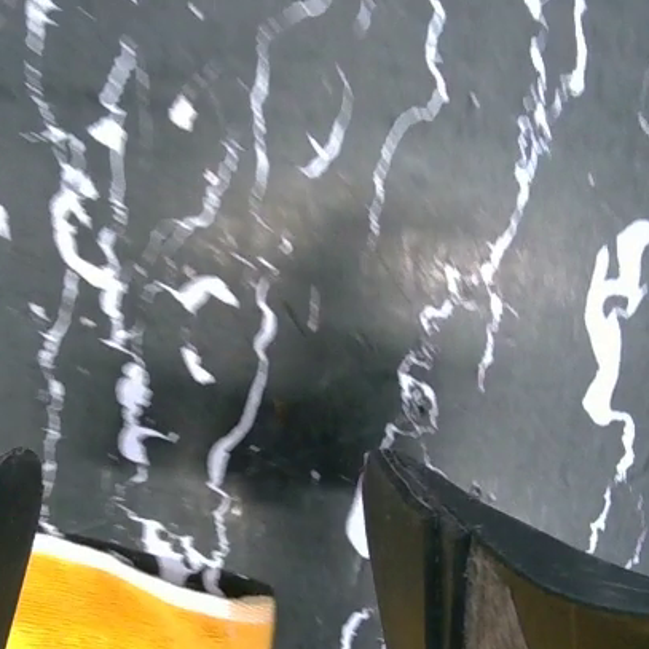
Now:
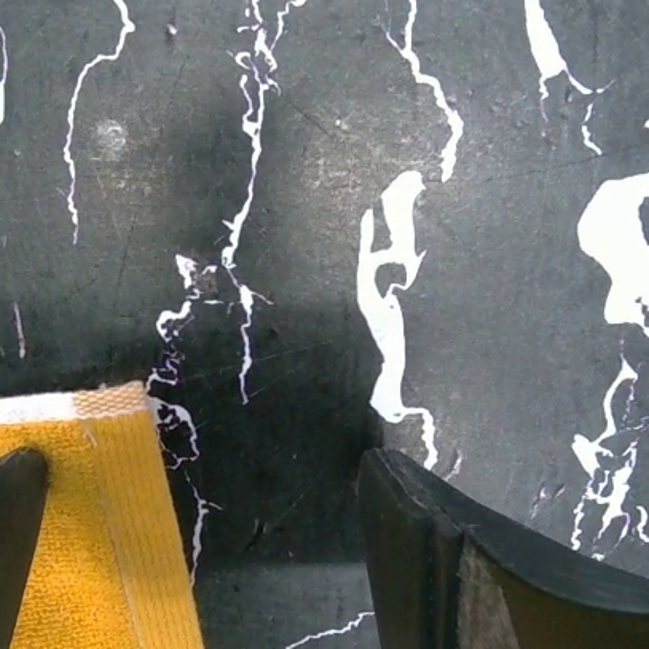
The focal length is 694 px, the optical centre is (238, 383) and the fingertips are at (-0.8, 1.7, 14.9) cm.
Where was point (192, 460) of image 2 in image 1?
[430, 431]
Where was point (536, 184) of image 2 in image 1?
out of view
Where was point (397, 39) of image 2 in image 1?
[647, 121]
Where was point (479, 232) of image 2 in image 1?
out of view
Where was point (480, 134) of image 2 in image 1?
out of view
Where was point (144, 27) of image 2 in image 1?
[453, 99]
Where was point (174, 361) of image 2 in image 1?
[431, 349]
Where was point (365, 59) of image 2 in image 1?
[620, 136]
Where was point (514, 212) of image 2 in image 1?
out of view
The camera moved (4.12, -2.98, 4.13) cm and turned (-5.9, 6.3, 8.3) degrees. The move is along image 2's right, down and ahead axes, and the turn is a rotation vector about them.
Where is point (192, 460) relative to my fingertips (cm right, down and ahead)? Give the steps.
Same point in image 1: (430, 431)
Lens distortion: small
Without the rotation = (430, 431) rotated by (5.9, -6.3, -8.3) degrees = (350, 337)
Parallax in x = 350 - 192 = 158 px
Pixels from centre = 350 - 238 = 112 px
Depth = (focal length · move right - pixels from centre · move ahead) / parallax = (694 · 4.12 - 112 · 4.13) / 158 = (2859.28 - 462.56) / 158 = 2396.72 / 158 = 15.2 cm
Right of the camera = (x - centre x) · depth / focal length = (192 - 238) · 15.2 / 694 = -1.0 cm
Down from the camera = (y - centre y) · depth / focal length = (460 - 383) · 15.2 / 694 = 1.7 cm
Offset = (right, down, depth) - fingertips = (-1.0, 1.7, 15.2) - (-0.8, 1.7, 14.9) = (-0.2, 0.0, 0.3) cm
Between the fingers? yes
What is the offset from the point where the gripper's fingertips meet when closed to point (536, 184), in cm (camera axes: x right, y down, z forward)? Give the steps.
Same point in image 1: out of view, so can't triangulate
Estimated depth ≈ 13.8 cm
Right of the camera = (x - centre x) · depth / focal length = (536 - 238) · 13.8 / 694 = 5.9 cm
Down from the camera = (y - centre y) · depth / focal length = (184 - 383) · 13.8 / 694 = -4.0 cm
Offset = (right, down, depth) - fingertips = (5.9, -4.0, 13.8) - (-0.8, 1.7, 14.9) = (6.7, -5.7, -1.1) cm
Between the fingers? no
